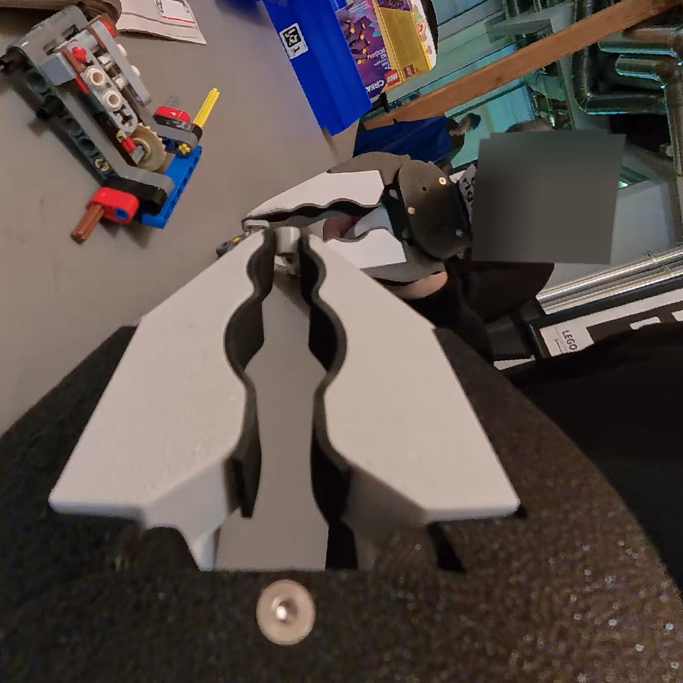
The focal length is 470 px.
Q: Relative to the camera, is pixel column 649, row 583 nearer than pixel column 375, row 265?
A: Yep.
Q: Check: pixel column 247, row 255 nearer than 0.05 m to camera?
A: Nope.
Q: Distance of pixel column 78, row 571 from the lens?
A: 0.057 m.
